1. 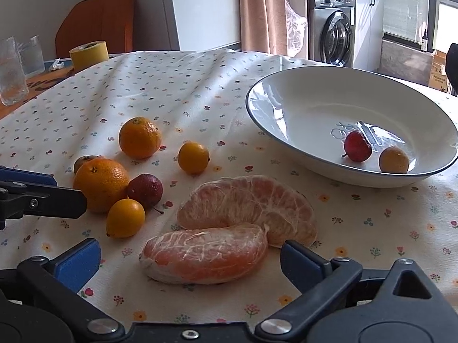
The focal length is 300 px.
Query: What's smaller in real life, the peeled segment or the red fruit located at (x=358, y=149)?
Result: the red fruit
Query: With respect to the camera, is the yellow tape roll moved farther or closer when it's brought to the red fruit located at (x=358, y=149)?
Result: closer
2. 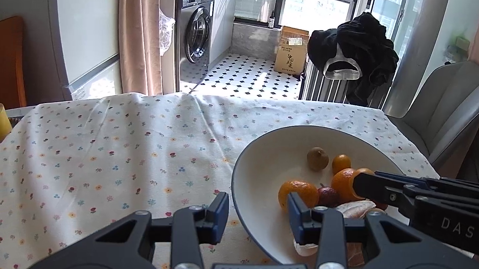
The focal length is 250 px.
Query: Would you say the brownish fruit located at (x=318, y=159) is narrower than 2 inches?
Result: yep
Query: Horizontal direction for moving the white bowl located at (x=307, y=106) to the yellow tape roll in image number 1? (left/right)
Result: left
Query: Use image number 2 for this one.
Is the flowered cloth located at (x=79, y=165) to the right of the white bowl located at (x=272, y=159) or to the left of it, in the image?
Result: left
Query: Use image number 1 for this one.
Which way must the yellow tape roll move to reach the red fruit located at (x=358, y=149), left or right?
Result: right
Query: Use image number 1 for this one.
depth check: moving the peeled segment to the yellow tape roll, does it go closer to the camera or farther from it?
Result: farther
